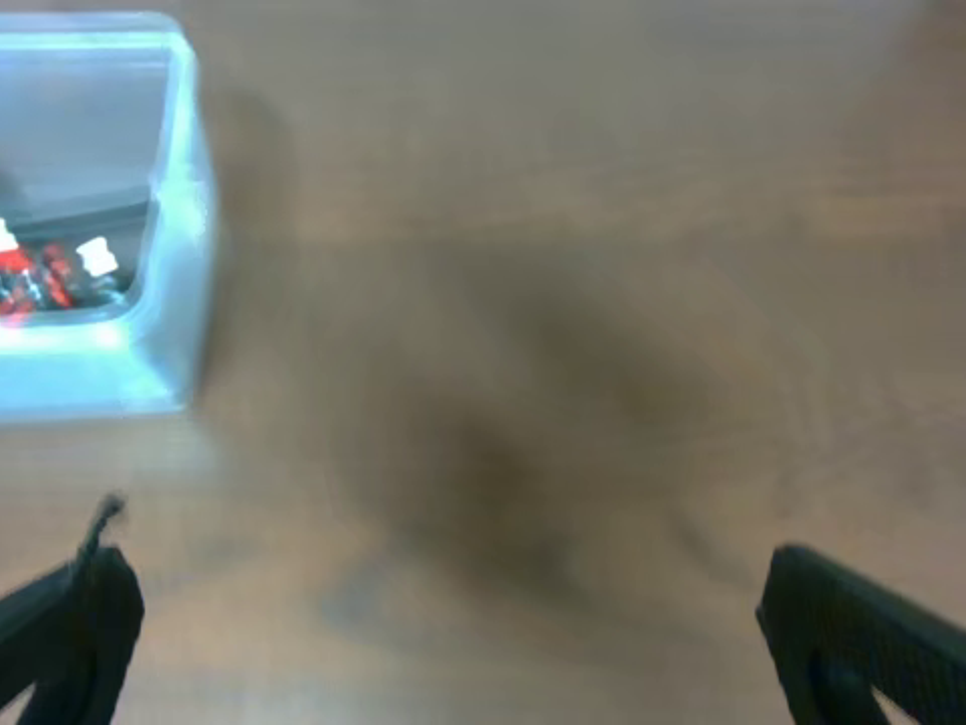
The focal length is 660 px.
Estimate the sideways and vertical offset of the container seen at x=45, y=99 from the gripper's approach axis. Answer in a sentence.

It's 22.2 centimetres left and 5.3 centimetres up.

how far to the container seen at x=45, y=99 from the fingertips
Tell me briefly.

Around 38.5 centimetres, I'd say.

